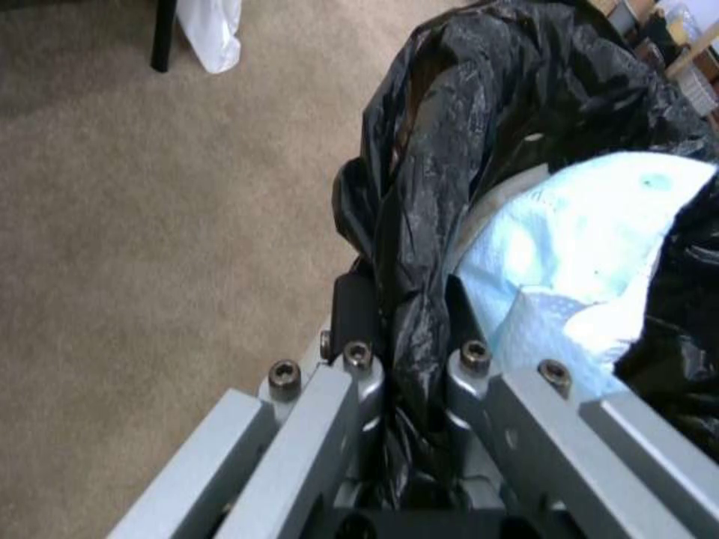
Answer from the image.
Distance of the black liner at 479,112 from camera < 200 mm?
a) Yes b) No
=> a) Yes
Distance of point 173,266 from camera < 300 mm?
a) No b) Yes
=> a) No
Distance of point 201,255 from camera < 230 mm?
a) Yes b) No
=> b) No
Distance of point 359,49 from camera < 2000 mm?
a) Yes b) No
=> a) Yes
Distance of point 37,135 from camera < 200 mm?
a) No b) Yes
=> a) No
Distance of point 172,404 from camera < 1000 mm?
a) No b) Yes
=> b) Yes
